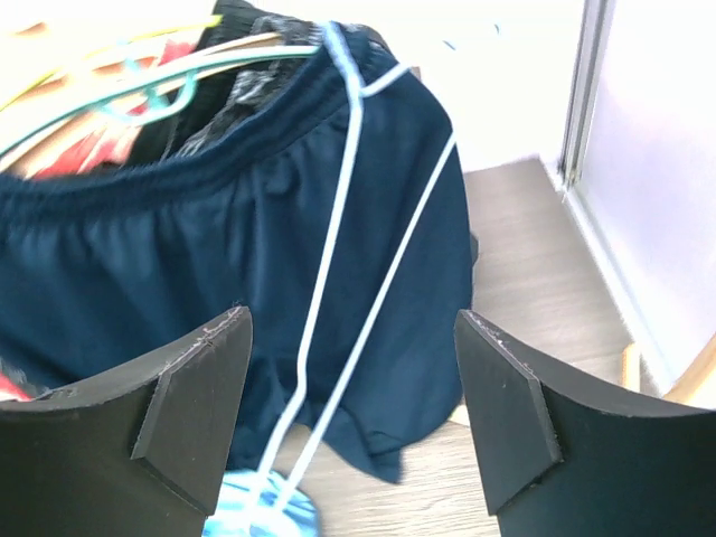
The z-distance from the camera to the spot at pixel (181, 102) is 0.260 meters.
The vector from the spot at pixel (574, 86) to the spot at pixel (255, 444) has a length of 0.707 meters.
The camera sees the spot at pixel (574, 86) at a depth of 0.682 meters.
The camera sees the spot at pixel (176, 383) at a depth of 0.090 meters.
The spot at pixel (13, 217) and the spot at pixel (210, 445) are 0.234 meters apart.
The distance of the spot at pixel (181, 102) from the spot at pixel (176, 383) is about 0.221 meters.
Relative to the camera, the spot at pixel (210, 445) sits at a depth of 0.111 meters.
Of the spot at pixel (288, 40) and the spot at pixel (255, 444), the one farther from the camera is the spot at pixel (255, 444).
